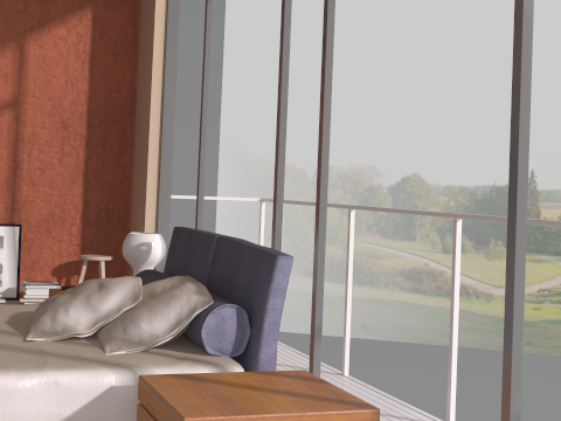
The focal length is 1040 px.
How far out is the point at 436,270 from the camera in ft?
78.7

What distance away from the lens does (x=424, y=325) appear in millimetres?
24091

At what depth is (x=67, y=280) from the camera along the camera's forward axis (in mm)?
8004

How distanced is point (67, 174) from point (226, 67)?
18211 millimetres

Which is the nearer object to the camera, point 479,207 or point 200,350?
point 200,350

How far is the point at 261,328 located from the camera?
3690 mm

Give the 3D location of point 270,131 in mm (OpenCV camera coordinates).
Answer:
(-239, -1941, 25456)

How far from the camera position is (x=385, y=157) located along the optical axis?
24.4 m

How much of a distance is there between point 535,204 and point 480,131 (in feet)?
6.81

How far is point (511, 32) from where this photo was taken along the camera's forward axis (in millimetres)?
23295

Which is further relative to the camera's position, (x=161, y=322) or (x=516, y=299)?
(x=161, y=322)

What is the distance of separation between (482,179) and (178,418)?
21351 mm

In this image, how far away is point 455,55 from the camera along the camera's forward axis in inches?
936

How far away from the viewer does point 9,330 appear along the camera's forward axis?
13.8 ft

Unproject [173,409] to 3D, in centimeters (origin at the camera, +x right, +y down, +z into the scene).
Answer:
(-29, 54, 288)

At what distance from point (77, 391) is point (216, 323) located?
0.57m

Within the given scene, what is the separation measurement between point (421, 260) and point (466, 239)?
3.90 ft

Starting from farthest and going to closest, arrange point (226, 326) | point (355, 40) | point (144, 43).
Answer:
point (355, 40) > point (144, 43) > point (226, 326)

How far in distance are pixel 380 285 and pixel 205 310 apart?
20881mm

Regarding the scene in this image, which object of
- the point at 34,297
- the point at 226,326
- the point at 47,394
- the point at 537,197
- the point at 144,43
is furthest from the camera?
the point at 537,197

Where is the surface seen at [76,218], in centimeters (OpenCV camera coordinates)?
(-154, 5, 801)

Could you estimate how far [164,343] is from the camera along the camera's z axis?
3.86 metres

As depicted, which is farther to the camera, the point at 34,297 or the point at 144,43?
the point at 144,43
